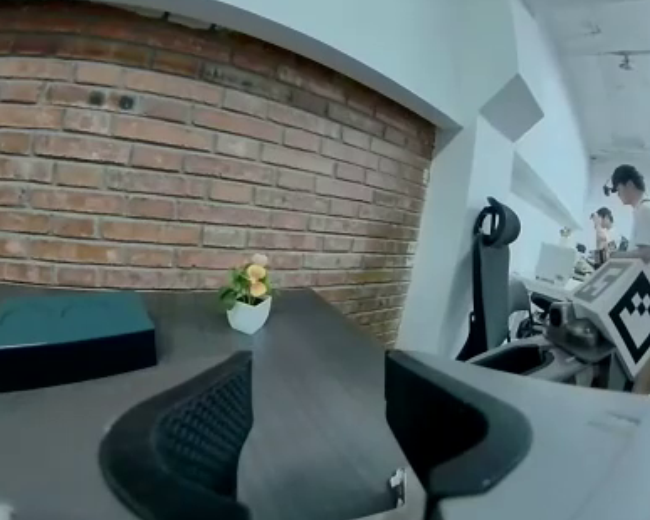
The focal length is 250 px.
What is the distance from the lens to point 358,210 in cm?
83.6

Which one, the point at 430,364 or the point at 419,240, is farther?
the point at 419,240

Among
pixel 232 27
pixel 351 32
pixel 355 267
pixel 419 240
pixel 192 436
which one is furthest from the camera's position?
pixel 419 240

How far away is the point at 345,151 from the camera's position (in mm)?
748

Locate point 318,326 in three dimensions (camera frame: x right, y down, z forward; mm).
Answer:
(-15, 153, 577)

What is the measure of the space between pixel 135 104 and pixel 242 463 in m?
0.690

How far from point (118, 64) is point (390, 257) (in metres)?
1.036

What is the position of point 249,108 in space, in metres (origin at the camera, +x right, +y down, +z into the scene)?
(-0.193, -0.387, 0.565)

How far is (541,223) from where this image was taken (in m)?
2.129

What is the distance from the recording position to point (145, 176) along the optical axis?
489 millimetres

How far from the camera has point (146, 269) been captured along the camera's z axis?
54.4cm

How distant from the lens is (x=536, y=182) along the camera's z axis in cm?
147.8

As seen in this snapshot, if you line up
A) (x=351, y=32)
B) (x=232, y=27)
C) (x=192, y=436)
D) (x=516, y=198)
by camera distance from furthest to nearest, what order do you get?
(x=516, y=198) → (x=351, y=32) → (x=232, y=27) → (x=192, y=436)

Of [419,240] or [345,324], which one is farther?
[419,240]

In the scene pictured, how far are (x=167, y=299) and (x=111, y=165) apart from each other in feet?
1.105

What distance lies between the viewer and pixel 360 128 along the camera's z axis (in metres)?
0.753

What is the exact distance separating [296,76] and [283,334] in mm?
672

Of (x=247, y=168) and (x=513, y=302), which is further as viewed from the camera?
(x=513, y=302)

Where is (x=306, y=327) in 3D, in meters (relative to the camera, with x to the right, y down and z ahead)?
(-0.041, 0.153, 0.560)

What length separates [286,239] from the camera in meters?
0.725

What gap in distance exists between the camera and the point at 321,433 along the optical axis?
0.961 ft

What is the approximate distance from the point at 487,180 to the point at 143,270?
1215 millimetres

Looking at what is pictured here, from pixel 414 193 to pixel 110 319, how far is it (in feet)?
3.313
